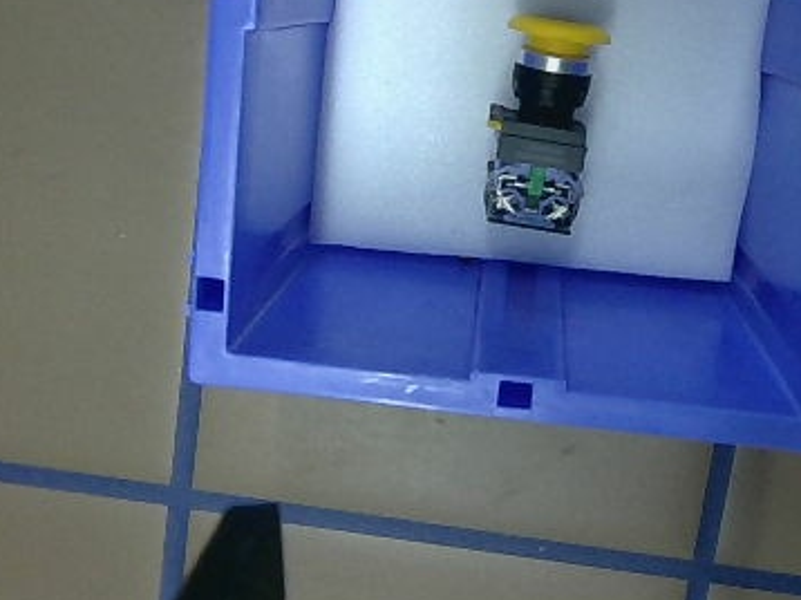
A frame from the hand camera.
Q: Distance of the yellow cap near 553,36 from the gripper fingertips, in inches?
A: 9.3 inches
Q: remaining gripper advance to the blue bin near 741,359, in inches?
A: 8.0 inches
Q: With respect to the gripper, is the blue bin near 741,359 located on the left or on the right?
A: Right
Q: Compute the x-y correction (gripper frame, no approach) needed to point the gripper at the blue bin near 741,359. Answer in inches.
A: 2.4 inches right, 1.5 inches down
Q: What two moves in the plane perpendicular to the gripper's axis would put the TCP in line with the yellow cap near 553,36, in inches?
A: 0.2 inches left, 2.9 inches up
